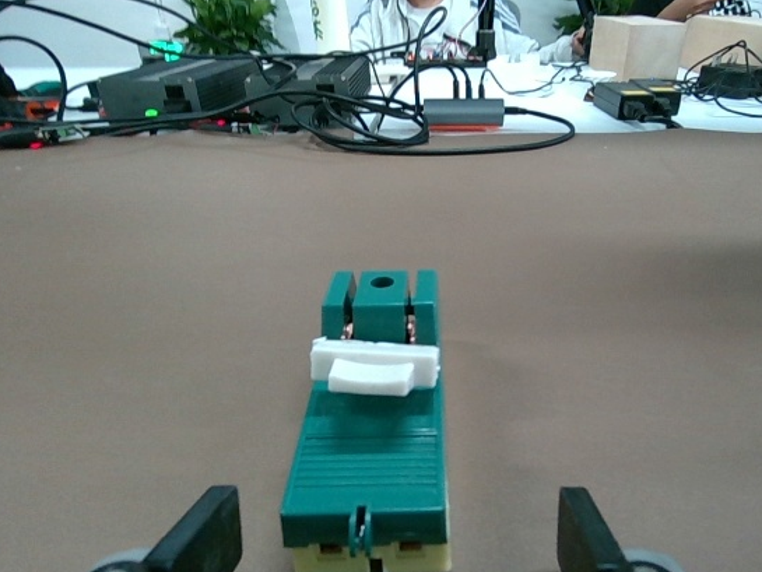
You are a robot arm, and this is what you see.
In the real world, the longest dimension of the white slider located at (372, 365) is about 3.9cm.
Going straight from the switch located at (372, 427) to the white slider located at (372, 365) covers 1.9cm.
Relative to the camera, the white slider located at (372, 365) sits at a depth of 15.9cm.
